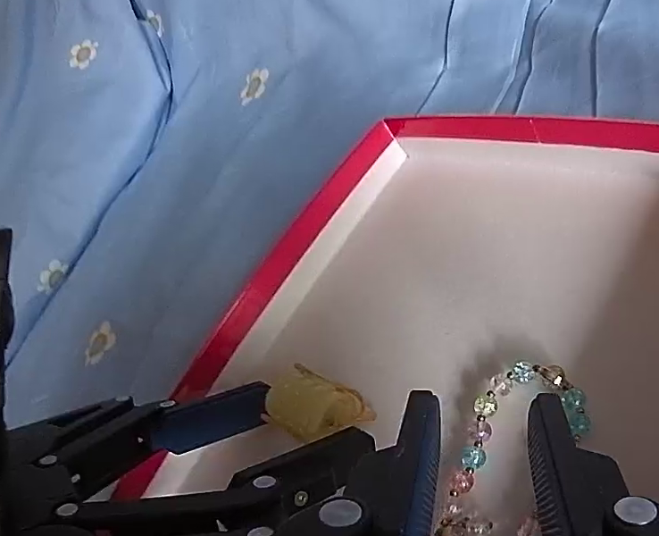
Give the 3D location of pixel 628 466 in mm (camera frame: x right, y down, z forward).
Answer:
(85, 60, 136)

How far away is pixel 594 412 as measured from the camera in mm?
155

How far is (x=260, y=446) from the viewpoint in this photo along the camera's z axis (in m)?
0.24

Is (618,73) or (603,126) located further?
(618,73)

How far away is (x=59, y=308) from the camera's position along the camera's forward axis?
603 millimetres

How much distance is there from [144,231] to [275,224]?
0.833 feet

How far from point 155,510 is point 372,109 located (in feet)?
1.11

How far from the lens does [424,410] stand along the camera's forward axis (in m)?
0.11

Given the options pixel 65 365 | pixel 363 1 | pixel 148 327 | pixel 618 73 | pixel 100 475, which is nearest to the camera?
pixel 100 475

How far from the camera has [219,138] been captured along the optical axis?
22.29 inches

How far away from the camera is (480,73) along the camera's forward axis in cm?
35.4

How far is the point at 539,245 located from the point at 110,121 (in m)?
0.68

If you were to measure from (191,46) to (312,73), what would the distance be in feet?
0.92

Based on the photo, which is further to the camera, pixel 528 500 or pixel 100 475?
pixel 100 475

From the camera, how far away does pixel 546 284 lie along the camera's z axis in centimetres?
19.8

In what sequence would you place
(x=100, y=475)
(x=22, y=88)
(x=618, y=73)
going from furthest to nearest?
(x=22, y=88) > (x=618, y=73) > (x=100, y=475)

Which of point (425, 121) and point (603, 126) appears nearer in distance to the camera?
point (603, 126)

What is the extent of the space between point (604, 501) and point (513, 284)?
0.454ft

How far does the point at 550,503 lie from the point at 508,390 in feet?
0.33

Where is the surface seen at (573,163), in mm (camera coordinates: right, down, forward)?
(106, -47, 221)

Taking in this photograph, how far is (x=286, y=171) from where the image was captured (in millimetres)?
417

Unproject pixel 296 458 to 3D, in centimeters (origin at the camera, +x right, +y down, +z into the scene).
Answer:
(-1.2, 5.9, 16.5)

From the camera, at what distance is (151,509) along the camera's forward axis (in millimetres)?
140
